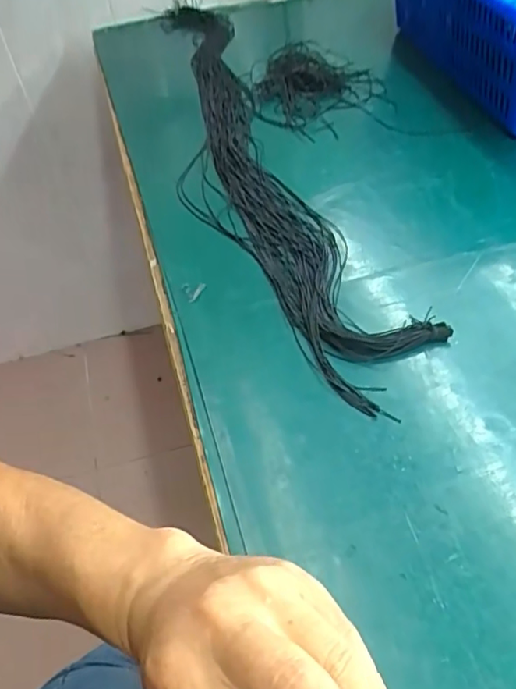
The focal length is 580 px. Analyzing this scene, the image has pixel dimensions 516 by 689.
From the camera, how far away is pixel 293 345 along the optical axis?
20.29 inches

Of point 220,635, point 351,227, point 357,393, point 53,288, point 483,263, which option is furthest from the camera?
point 53,288

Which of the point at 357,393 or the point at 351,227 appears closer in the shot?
the point at 357,393

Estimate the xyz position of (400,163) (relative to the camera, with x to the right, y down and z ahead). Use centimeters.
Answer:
(16.9, -21.3, 70.1)

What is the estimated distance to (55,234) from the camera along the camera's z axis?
1375mm

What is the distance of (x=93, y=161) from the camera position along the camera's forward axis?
1.174 m

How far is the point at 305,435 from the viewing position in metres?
0.451

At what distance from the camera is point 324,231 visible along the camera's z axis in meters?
0.623

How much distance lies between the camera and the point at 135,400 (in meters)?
1.522

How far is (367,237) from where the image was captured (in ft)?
2.006

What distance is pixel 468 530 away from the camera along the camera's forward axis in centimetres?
38.5

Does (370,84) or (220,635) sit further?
(370,84)

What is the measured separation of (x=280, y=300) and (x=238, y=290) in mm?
45

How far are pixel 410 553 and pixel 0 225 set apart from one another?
1.261 metres

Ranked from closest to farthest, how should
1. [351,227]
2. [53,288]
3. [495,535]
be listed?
[495,535]
[351,227]
[53,288]

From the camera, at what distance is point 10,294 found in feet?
5.064

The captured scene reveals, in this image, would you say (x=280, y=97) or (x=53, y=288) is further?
(x=53, y=288)

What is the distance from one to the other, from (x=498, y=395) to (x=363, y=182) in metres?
0.321

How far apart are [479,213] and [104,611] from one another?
0.532 meters

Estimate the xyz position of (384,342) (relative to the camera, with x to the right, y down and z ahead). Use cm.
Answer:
(11.0, -0.1, 49.9)

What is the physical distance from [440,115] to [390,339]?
1.303 feet

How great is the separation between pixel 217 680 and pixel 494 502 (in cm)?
27.4

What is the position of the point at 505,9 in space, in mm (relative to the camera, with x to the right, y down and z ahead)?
(253, -340, 615)
